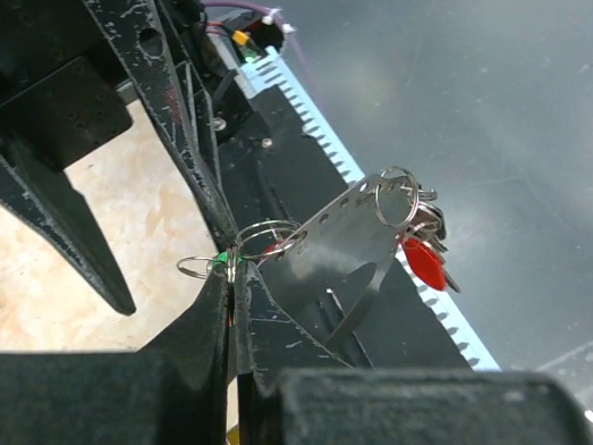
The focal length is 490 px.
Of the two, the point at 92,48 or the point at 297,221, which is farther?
the point at 297,221

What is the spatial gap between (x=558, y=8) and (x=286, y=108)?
0.235 metres

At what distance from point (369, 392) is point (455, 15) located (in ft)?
1.551

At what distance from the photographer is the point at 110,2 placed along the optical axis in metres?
0.141

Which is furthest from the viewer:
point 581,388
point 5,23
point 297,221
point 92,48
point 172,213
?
point 172,213

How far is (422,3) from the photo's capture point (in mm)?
458

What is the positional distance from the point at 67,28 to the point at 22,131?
43 mm

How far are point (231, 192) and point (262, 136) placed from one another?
0.057 metres

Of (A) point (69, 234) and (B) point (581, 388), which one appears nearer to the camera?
(A) point (69, 234)

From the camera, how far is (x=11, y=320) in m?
0.414

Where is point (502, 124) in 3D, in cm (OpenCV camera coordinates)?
(15.4, -7.5, 38.9)

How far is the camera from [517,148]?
0.378 m

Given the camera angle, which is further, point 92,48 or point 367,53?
point 367,53

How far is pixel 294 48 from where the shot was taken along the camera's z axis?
0.472 metres

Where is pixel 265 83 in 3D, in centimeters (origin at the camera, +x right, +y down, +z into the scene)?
(-3.0, -13.2, 46.1)

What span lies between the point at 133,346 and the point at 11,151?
25.5cm

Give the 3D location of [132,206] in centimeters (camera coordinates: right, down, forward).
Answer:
(-15.3, -1.5, 43.9)

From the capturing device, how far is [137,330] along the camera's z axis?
0.384 meters

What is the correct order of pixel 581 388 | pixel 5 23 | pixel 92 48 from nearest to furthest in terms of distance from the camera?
pixel 5 23 < pixel 92 48 < pixel 581 388

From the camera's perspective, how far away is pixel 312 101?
0.439m

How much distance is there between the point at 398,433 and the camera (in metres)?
0.032

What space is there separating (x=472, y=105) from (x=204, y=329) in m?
0.364

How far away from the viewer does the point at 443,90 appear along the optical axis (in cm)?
41.4
